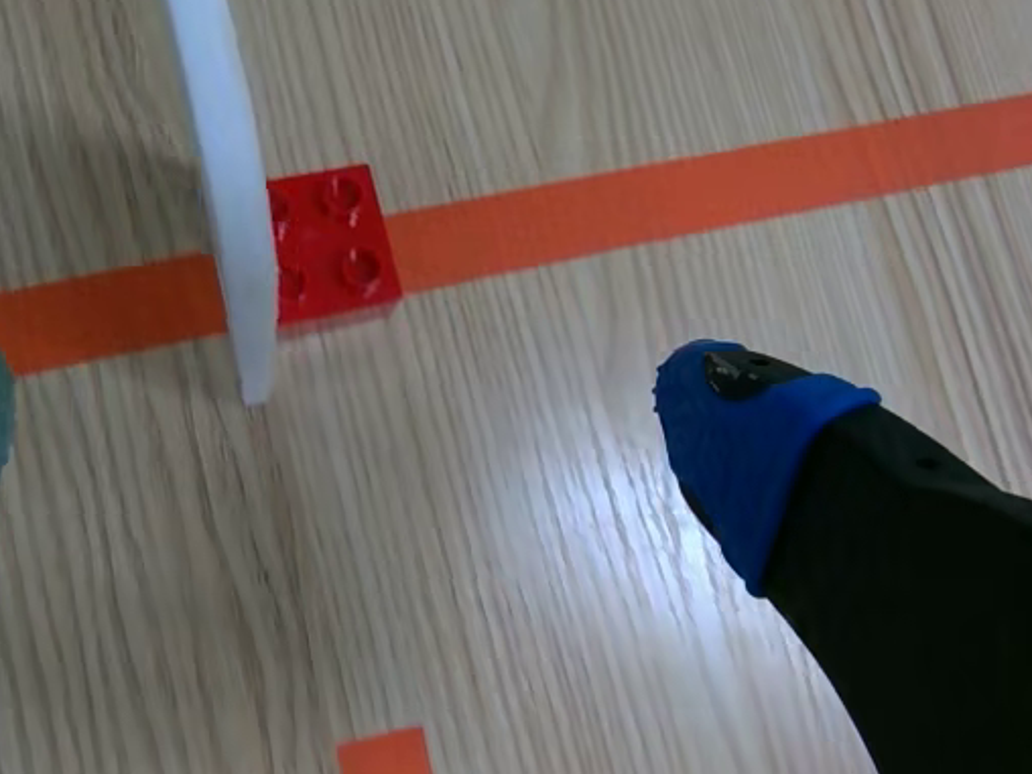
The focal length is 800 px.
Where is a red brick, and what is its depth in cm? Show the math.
Pixel: (338, 248)
Edges: (316, 173), (341, 313)
Size in the image = sqrt((341 - 316)^2 + (313 - 173)^2) = 142 px
Physical size ≈ 3.1 cm
Depth = focal length * physical size / size in the image = 800 * 3.1 / 142 = 17.5 cm
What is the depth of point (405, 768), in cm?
17.7
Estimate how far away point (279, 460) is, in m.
0.18
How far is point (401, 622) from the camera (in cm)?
18.1
